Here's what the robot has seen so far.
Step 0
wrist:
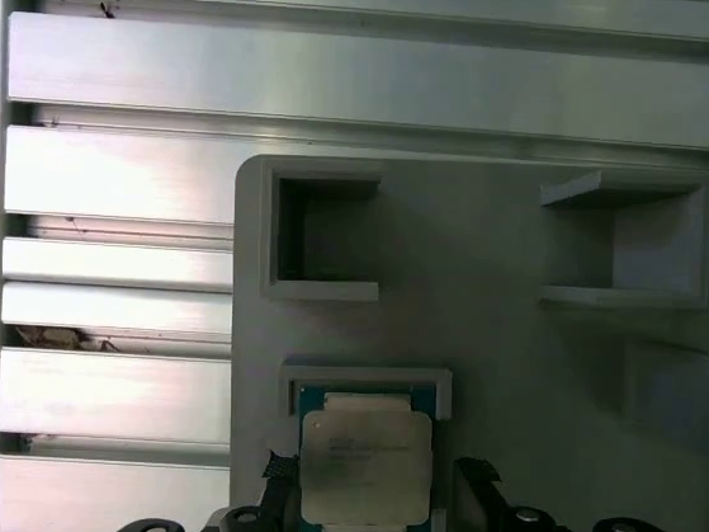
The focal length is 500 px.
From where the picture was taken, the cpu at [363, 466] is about 16.2 centimetres away.
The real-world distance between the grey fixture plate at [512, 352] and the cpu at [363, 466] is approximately 6.6 centimetres.
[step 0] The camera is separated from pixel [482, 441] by 17.8 centimetres.
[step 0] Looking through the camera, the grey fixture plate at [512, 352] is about 17.8 centimetres away.
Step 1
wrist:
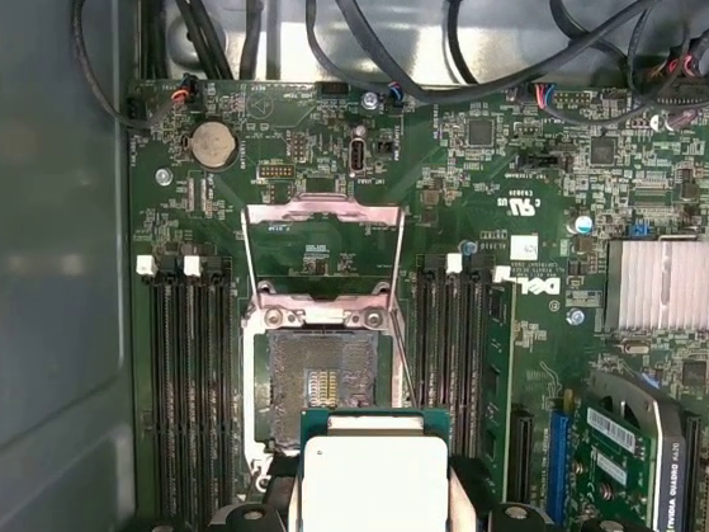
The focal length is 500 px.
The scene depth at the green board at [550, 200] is 24.0 centimetres.
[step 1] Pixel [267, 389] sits 23.7 centimetres from the camera.
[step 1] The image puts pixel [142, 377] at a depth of 23.5 centimetres.
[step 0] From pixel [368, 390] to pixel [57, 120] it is 14.7 centimetres.
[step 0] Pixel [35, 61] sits 17.7 centimetres from the camera.
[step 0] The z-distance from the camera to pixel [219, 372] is 18.0 centimetres.
